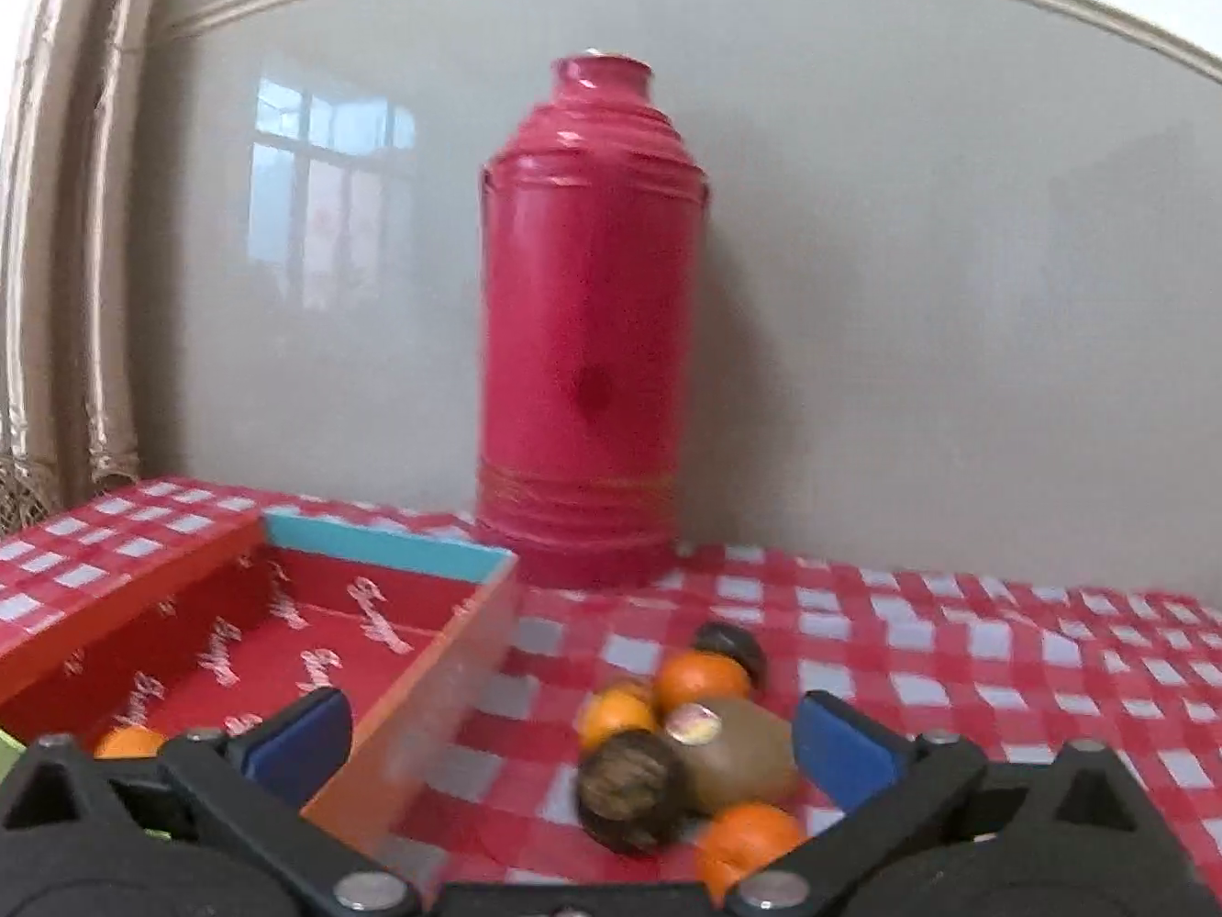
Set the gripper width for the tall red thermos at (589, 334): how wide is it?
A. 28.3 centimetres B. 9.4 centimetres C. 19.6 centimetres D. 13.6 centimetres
D. 13.6 centimetres
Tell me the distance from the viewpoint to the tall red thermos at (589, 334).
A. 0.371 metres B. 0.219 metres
A. 0.371 metres
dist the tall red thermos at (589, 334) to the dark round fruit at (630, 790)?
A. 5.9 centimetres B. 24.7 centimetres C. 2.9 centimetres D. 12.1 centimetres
B. 24.7 centimetres
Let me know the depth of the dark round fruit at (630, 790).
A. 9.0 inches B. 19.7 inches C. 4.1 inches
A. 9.0 inches
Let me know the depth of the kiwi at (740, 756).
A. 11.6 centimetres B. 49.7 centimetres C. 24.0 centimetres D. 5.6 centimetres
C. 24.0 centimetres
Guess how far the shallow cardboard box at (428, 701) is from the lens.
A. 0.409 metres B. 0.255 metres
B. 0.255 metres
